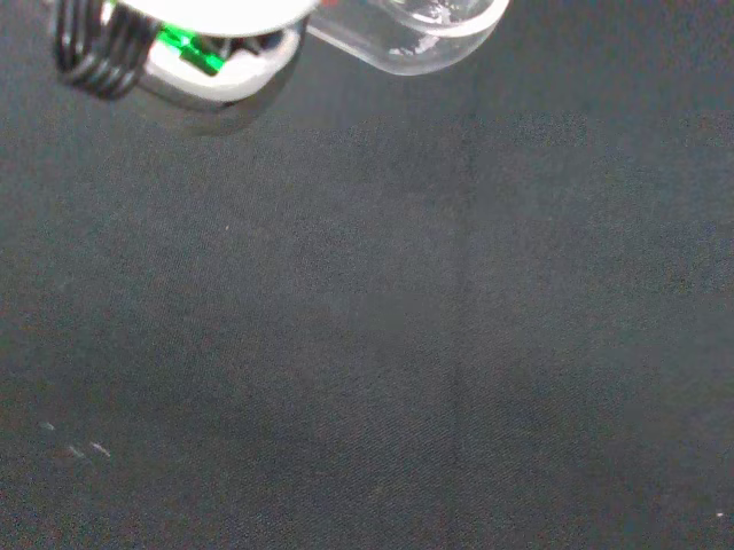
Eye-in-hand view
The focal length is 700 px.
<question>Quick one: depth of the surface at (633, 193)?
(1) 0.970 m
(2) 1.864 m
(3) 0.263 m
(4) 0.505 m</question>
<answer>(3) 0.263 m</answer>
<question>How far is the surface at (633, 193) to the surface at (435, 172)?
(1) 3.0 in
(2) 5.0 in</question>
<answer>(1) 3.0 in</answer>
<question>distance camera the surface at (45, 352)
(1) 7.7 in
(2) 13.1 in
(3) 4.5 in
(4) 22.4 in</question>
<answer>(1) 7.7 in</answer>
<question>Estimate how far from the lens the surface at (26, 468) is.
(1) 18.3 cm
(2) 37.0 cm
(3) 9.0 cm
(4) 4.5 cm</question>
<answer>(1) 18.3 cm</answer>
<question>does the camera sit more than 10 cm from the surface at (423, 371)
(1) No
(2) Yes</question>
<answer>(2) Yes</answer>
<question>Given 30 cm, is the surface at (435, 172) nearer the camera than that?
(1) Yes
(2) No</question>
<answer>(1) Yes</answer>
